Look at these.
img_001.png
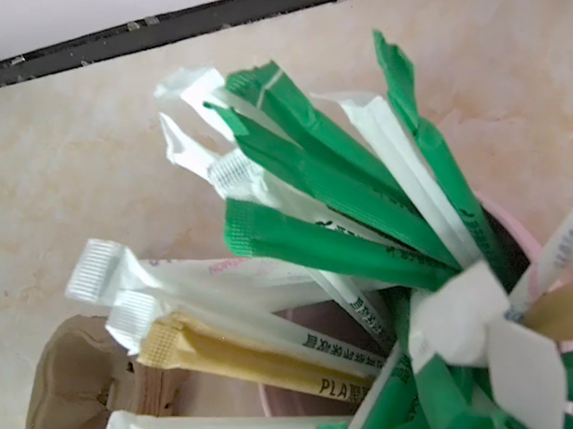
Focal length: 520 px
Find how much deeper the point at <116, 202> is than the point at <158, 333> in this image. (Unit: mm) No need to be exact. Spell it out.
Three hundred thirty-six millimetres
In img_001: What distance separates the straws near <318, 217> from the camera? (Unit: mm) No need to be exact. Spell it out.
One hundred fifty-four millimetres
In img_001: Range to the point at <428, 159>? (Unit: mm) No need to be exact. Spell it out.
One hundred thirty-six millimetres
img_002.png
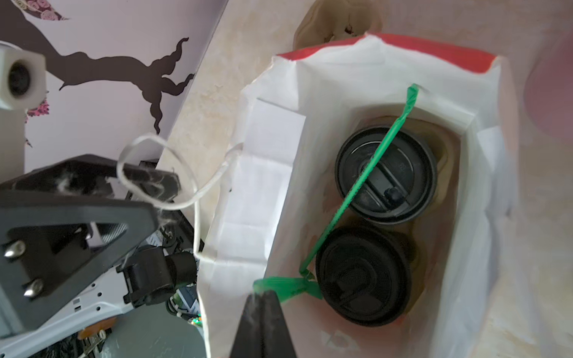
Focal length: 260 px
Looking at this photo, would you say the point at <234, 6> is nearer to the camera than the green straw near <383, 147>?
No
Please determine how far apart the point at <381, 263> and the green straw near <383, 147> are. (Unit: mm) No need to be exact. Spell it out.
One hundred three millimetres
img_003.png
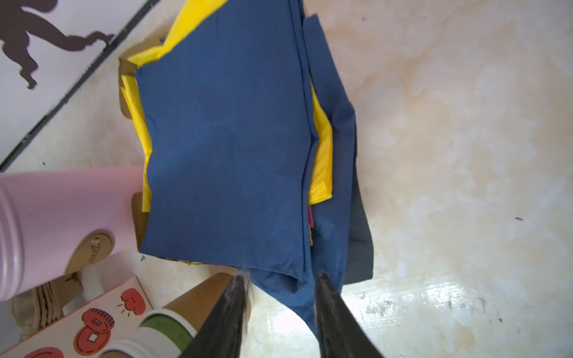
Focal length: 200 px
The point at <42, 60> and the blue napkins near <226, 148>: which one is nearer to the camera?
The blue napkins near <226, 148>
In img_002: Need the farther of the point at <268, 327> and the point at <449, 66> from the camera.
The point at <449, 66>
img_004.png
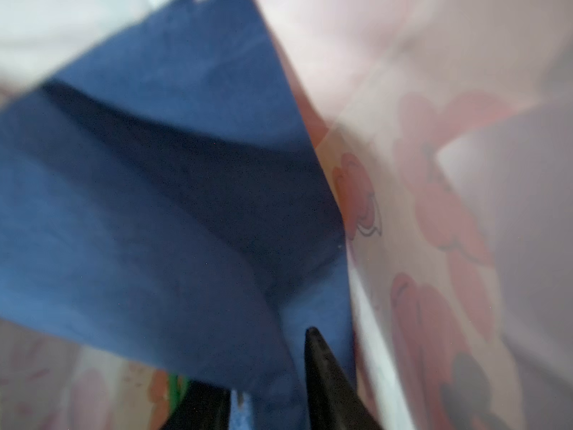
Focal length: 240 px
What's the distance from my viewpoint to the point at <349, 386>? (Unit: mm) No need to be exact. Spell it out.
Sixty-nine millimetres
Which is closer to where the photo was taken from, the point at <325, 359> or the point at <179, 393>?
The point at <325, 359>
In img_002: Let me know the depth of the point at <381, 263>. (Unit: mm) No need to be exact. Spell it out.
Two hundred forty-eight millimetres
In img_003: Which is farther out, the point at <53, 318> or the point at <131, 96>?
The point at <53, 318>
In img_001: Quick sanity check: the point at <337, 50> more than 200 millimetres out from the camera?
Yes
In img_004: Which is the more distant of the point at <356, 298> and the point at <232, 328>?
The point at <356, 298>
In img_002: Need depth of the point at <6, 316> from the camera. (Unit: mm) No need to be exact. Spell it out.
One hundred seventeen millimetres
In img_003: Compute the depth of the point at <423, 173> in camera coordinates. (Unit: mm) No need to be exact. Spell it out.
One hundred seventy millimetres
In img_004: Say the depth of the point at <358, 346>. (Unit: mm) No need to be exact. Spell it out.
One hundred forty-three millimetres
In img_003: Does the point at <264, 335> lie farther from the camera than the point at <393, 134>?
Yes
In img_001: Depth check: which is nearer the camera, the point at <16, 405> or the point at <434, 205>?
The point at <434, 205>
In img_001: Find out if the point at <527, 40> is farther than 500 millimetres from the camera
No
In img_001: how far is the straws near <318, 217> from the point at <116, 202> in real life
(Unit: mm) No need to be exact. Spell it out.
Three hundred sixty-four millimetres
